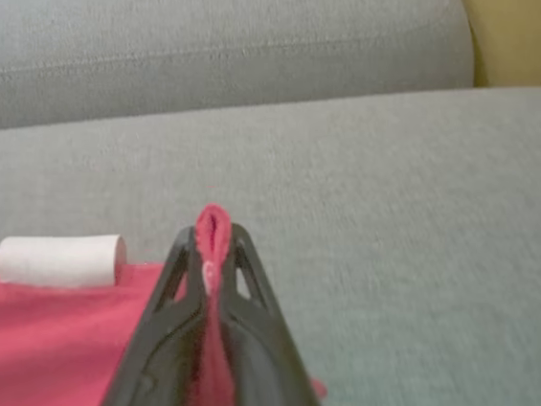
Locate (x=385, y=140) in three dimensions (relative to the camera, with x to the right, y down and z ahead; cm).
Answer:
(6.2, -3.5, 27.2)

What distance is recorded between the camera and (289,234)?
22.0cm

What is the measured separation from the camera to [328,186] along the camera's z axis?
243mm

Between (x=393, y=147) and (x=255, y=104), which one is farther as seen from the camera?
(x=255, y=104)

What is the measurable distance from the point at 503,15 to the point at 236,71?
0.760 feet

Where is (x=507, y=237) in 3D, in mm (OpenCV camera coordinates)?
(103, 15, 222)

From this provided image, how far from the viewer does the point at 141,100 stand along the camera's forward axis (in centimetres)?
39.9

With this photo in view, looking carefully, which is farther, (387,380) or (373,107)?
(373,107)

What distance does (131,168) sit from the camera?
0.835 ft

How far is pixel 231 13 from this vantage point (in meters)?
0.398

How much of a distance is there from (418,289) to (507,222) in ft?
0.196

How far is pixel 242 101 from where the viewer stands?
0.404m

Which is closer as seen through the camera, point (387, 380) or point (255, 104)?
point (387, 380)

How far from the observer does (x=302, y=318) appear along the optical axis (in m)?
0.191

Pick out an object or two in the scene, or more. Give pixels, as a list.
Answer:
- tag [60, 261]

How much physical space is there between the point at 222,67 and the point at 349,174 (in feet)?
0.634

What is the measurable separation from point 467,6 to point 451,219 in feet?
1.071

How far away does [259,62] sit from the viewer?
1.299 ft
